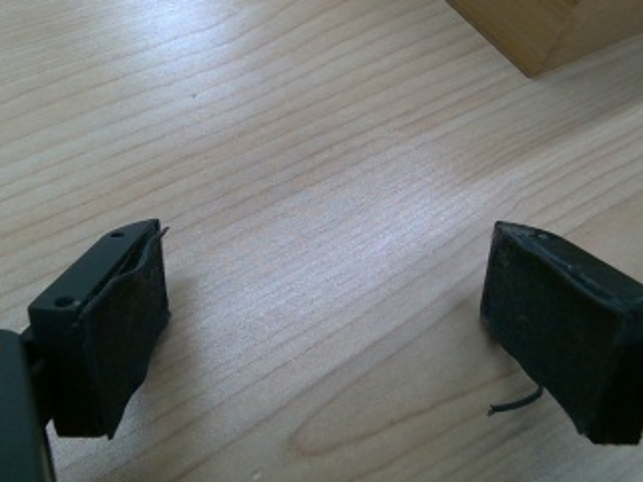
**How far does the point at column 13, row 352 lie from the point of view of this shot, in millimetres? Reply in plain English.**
The depth of the point at column 13, row 352 is 55 mm.

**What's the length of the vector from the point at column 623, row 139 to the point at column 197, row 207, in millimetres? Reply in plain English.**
distance from the point at column 623, row 139 to the point at column 197, row 207 is roughly 132 mm

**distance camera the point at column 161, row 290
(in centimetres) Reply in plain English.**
The point at column 161, row 290 is at a depth of 8.7 cm.

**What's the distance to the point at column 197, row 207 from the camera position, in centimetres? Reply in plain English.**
Seen from the camera, the point at column 197, row 207 lies at a depth of 12.1 cm.

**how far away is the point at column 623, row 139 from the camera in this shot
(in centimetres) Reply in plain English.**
Measured from the camera, the point at column 623, row 139 is 14.3 cm away.

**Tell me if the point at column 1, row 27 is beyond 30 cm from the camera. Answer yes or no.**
No

